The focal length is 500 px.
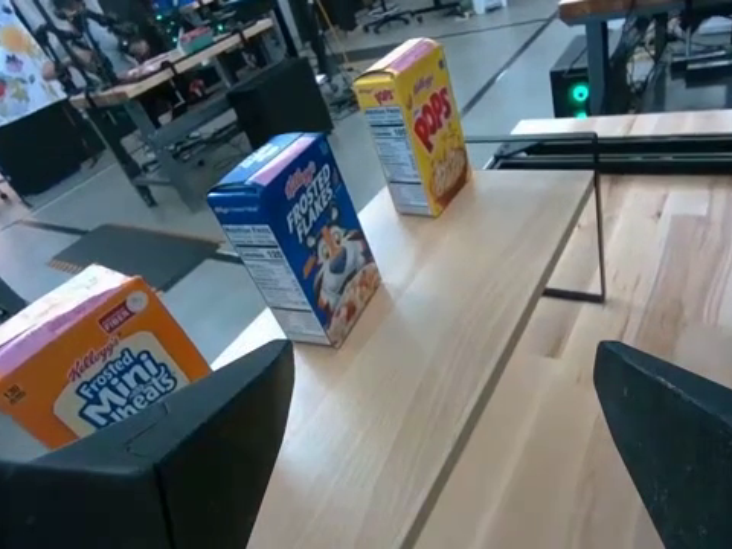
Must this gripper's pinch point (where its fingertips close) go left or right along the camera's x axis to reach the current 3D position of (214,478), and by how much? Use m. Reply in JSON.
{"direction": "left", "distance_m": 0.041}

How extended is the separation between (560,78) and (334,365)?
214.5 centimetres

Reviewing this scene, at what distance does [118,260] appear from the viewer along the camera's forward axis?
10.372 ft

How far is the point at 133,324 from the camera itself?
232mm

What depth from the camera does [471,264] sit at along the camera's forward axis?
1.154ft

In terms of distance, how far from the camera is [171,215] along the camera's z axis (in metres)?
3.455

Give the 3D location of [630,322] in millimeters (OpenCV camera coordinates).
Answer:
(250, 45, 446)

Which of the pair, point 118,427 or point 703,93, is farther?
point 703,93

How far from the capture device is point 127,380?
0.767ft

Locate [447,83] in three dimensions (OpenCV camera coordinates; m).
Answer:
(0.068, -0.158, 0.403)

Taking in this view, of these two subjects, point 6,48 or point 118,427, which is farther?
point 6,48

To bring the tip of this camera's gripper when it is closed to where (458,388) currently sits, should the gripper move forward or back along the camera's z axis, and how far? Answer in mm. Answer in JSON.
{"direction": "forward", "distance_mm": 162}

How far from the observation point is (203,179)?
3731 millimetres

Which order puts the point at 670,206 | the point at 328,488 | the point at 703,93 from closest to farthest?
the point at 328,488 < the point at 670,206 < the point at 703,93

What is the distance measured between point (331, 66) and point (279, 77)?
1.256 metres

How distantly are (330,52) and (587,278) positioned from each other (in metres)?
4.776

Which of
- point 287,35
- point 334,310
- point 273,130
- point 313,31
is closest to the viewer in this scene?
point 334,310

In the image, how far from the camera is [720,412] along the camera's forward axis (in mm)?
67

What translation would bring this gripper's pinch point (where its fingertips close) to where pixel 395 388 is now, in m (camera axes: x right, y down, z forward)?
(-0.001, 0.046, 0.177)

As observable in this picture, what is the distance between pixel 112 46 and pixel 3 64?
54.91 inches

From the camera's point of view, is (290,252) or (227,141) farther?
(227,141)

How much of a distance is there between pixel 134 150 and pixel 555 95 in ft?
10.127

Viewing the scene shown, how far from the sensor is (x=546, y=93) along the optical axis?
10.339 ft

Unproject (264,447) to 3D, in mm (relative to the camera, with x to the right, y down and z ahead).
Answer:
(-18, 32, 92)

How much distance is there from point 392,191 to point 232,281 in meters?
2.182

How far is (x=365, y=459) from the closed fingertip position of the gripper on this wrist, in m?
0.165

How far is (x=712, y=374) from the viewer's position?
1.235 ft
